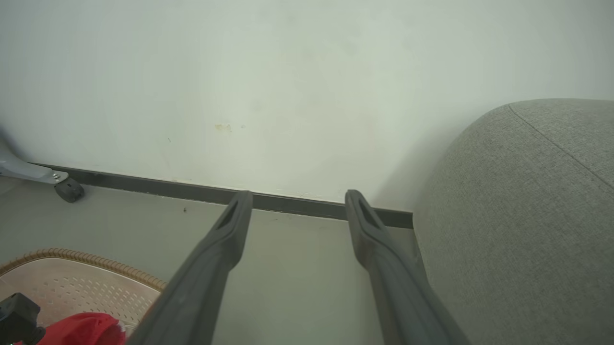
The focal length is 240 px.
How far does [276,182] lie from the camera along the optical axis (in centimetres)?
49.4

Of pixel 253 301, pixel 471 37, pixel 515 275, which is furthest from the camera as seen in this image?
pixel 253 301

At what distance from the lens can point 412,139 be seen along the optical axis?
0.385 metres

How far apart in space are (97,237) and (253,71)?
0.470 m

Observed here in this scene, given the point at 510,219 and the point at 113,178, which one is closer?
the point at 510,219

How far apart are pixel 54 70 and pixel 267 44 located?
42.9 centimetres

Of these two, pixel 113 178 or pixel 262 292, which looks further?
pixel 113 178

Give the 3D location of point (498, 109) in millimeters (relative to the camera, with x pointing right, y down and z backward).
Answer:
(233, -100, -281)

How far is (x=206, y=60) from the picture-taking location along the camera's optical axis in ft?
1.180

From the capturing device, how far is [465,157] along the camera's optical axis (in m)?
0.282

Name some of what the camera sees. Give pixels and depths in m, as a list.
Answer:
- pale wall [288, 72]: 0.352 m
- seat [518, 216]: 0.191 m

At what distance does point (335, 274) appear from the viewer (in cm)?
42.9

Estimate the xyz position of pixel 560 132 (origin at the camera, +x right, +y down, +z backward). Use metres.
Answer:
(0.222, -0.052, -0.197)

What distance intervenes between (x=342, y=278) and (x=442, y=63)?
36.9 centimetres

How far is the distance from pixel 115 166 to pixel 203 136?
10.99 inches

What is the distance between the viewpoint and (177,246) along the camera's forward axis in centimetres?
46.4

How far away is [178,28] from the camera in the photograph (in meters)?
0.336

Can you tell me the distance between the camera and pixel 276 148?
441mm
